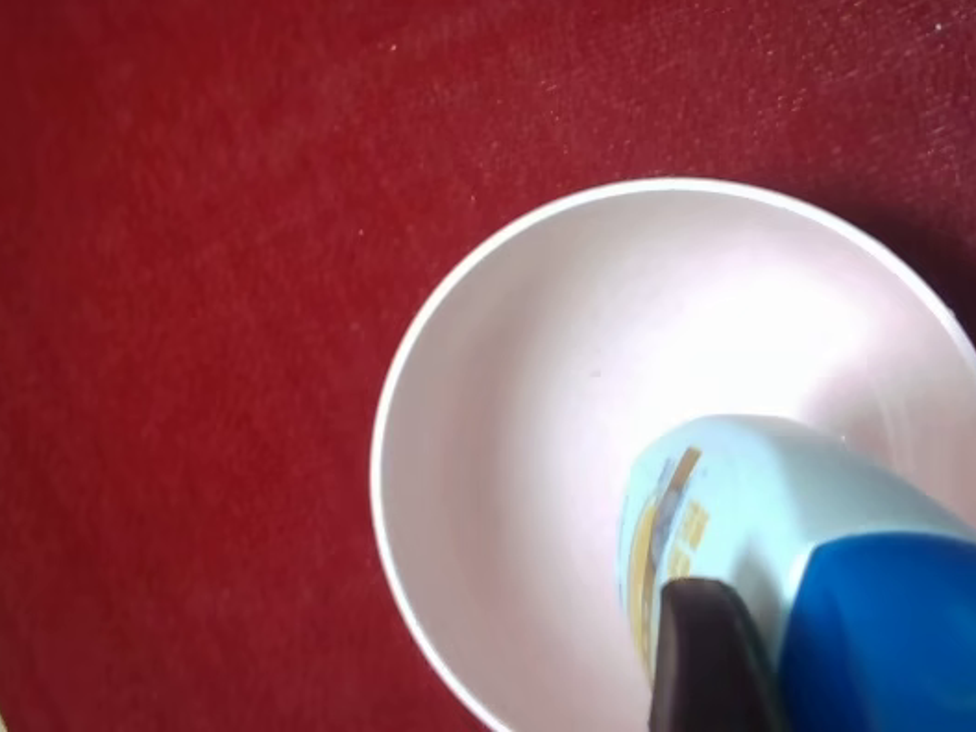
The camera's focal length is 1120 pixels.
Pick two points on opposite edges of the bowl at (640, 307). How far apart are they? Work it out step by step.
True span ~ 13.8 cm
Opposite edges: (385, 568), (939, 301)
Span in the image = sqrt((939 - 385)**2 + (568 - 301)**2) = 615 px
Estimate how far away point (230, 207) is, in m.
0.345
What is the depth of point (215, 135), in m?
0.344
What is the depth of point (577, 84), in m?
0.317
